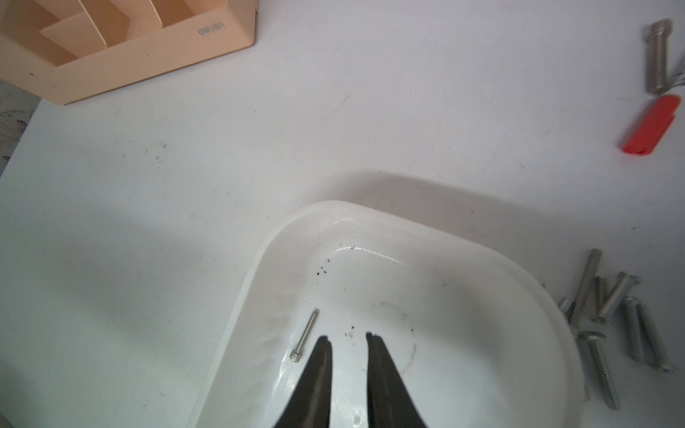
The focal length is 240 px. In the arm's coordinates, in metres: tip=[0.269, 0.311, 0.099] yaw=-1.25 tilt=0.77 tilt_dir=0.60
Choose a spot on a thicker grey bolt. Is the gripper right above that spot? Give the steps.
Thicker grey bolt: pixel (590, 336)
Going straight down, the gripper lands at: (374, 319)
Gap right in the picture ~ 0.132 m
Gap up in the picture ~ -0.004 m
Picture right, in the arm's axes = (cos(yaw), sin(yaw)) = (cos(-1.25), sin(-1.25)) = (0.315, -0.949)
Picture up, in the arm's axes = (-sin(yaw), cos(yaw)) = (0.949, 0.315)
Move = gap right * picture right + gap up * picture up = 0.132 * (0.315, -0.949) + (-0.004) * (0.949, 0.315) = (0.038, -0.127) m
New position = tip + move = (0.269, 0.311) + (0.038, -0.127) = (0.307, 0.184) m
Length of the move = sqrt(0.038**2 + (-0.127)**2) = 0.133 m
Lined up (within 0.02 m)? 0.133 >= 0.02, so no
